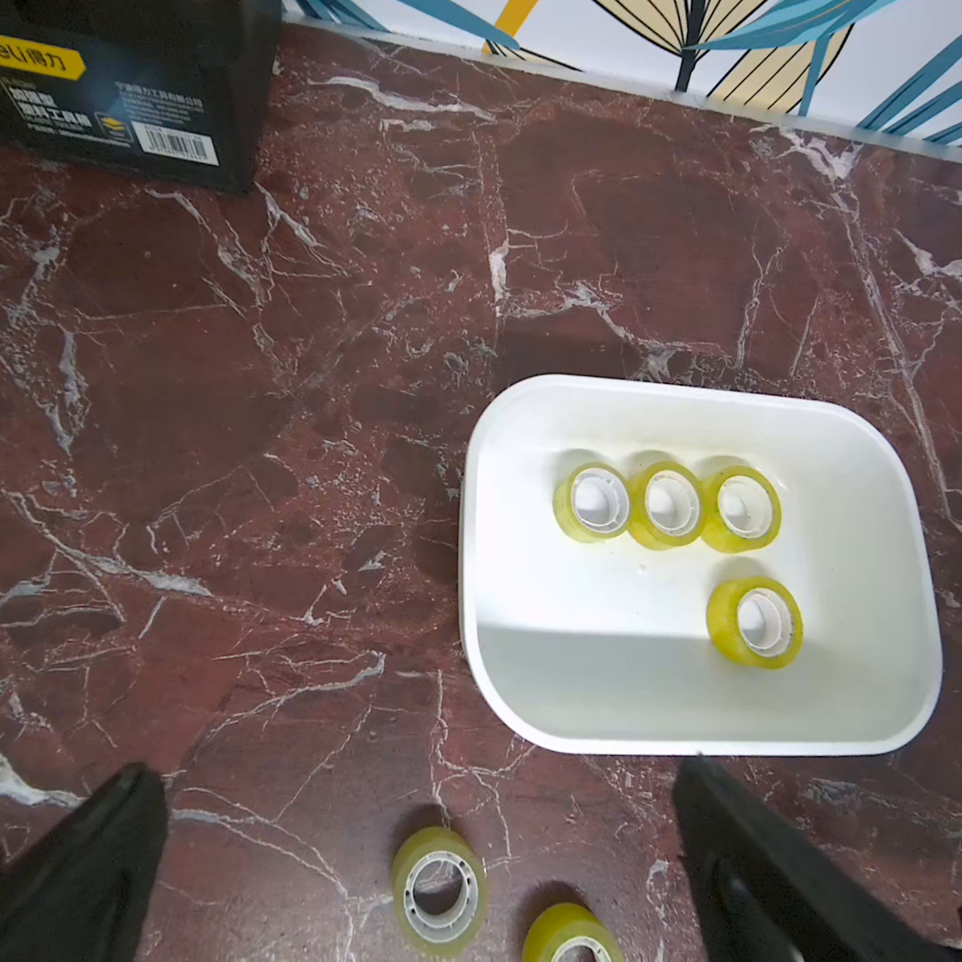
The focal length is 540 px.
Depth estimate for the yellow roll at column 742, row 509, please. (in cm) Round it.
33 cm
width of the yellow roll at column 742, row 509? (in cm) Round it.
5 cm
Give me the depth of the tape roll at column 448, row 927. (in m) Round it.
0.26 m
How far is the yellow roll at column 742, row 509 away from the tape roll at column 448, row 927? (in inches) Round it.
10 in
